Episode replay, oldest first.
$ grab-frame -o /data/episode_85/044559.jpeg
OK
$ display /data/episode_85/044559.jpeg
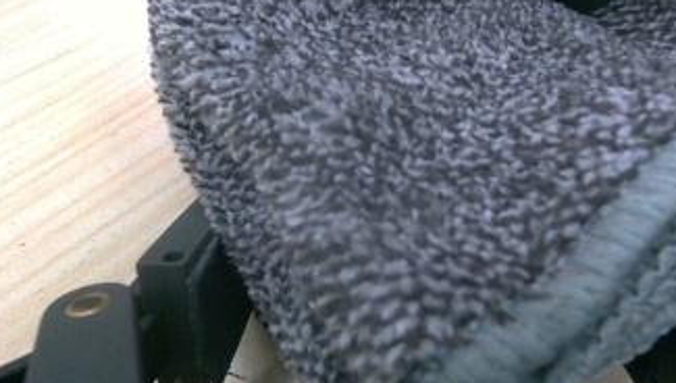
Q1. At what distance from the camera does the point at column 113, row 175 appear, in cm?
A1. 12.6

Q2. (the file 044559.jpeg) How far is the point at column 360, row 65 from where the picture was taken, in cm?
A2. 7.0

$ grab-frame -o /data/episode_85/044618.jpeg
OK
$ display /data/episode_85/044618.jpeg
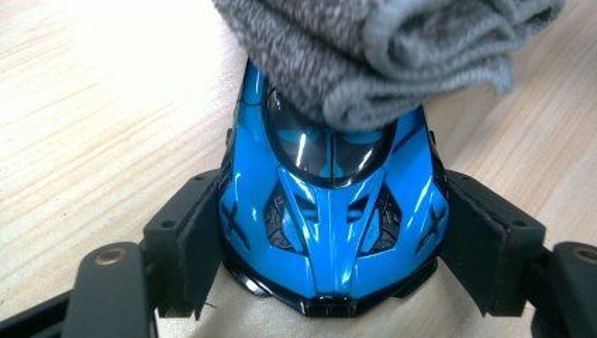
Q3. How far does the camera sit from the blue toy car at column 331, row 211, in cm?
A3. 7.7

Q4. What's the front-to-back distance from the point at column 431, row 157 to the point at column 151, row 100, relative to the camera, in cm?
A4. 5.7

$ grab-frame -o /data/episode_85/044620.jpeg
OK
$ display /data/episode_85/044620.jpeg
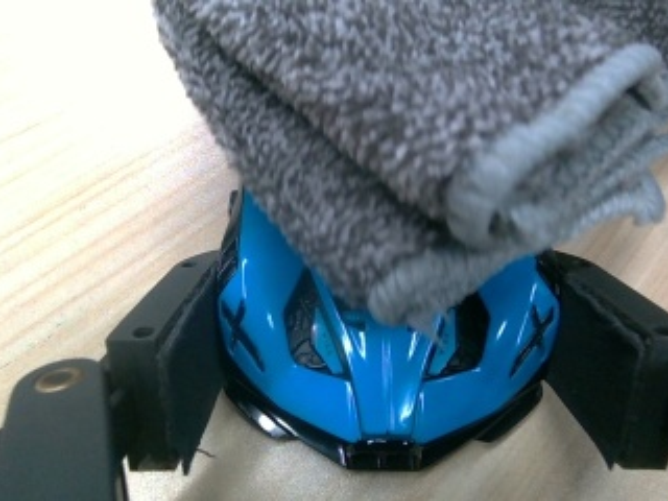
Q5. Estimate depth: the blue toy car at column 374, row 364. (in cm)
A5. 7.6

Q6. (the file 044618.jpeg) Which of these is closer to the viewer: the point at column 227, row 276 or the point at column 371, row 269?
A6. point at column 371, row 269

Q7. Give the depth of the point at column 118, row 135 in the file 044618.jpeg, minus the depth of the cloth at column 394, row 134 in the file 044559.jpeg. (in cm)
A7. 6.8

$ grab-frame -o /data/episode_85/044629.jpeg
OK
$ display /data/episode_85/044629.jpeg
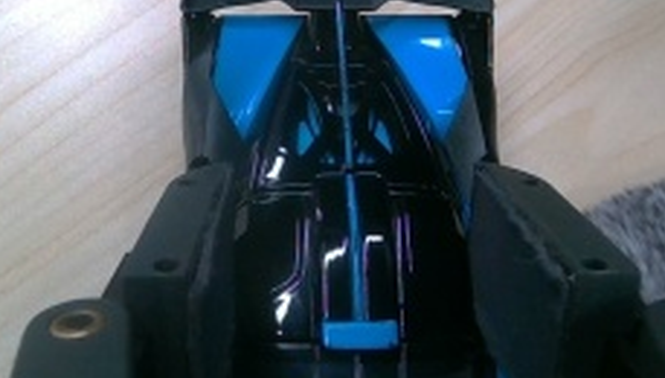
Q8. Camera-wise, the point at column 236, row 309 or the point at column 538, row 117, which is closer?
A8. point at column 236, row 309

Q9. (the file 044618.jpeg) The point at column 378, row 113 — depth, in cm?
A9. 7.7

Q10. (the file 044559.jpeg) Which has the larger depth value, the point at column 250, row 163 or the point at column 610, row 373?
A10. point at column 610, row 373

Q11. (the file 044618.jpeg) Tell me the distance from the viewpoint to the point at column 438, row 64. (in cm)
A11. 8.3

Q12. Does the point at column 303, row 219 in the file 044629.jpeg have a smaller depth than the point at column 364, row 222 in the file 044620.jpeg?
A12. no

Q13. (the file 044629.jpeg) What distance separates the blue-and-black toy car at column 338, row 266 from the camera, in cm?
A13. 9.2

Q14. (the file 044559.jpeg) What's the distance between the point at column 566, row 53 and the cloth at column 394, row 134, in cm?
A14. 3.2

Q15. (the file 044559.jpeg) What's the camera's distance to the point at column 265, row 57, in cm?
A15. 7.0

